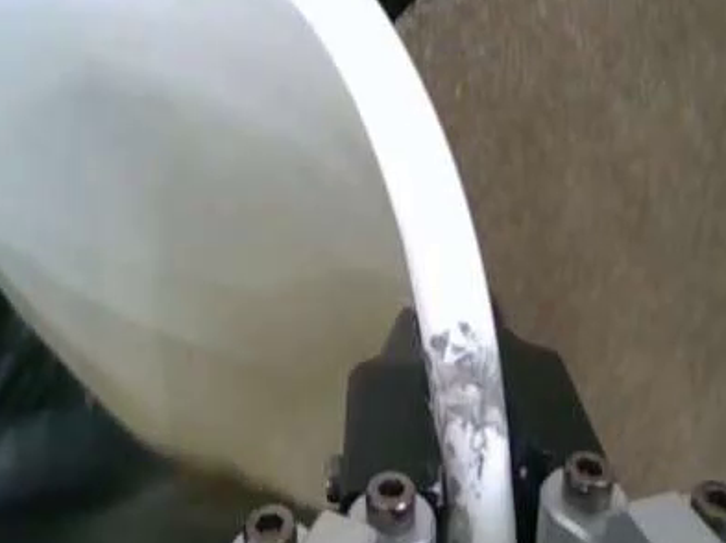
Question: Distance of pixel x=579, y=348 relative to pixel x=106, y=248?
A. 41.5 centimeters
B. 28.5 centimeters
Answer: B. 28.5 centimeters

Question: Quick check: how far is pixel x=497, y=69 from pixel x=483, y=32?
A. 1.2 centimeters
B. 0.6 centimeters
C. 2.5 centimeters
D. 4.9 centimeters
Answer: C. 2.5 centimeters

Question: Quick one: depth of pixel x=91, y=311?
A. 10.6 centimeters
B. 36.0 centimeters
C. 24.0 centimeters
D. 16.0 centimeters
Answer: C. 24.0 centimeters

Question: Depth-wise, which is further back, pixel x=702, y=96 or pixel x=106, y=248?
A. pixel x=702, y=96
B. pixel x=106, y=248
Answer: A. pixel x=702, y=96

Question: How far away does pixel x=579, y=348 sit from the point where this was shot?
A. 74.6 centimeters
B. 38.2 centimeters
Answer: B. 38.2 centimeters

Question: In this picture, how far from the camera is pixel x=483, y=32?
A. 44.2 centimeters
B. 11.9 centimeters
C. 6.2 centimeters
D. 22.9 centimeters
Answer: A. 44.2 centimeters

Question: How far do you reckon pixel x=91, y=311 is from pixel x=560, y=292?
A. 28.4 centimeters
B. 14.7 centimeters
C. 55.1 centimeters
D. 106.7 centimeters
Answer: A. 28.4 centimeters

